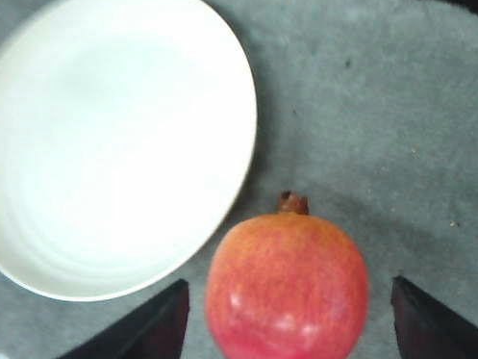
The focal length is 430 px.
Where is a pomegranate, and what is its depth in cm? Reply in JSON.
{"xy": [288, 290], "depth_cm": 17.4}
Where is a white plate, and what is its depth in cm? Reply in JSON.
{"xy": [114, 115], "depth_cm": 29.2}
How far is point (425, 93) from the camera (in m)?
0.25
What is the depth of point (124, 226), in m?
0.28
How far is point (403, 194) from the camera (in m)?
0.24
